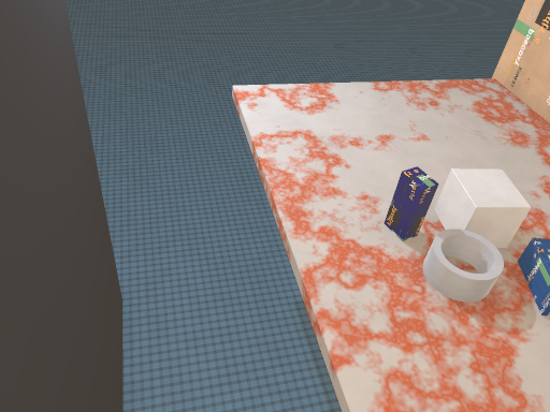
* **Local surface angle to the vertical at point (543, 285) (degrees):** 0°
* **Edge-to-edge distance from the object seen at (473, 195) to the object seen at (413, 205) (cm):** 5.3 centimetres
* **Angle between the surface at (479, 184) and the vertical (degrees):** 90°
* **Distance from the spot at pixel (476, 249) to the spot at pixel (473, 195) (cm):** 8.0 centimetres
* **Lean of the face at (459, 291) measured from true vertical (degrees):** 0°
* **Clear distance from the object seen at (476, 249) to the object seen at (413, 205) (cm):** 3.8 centimetres
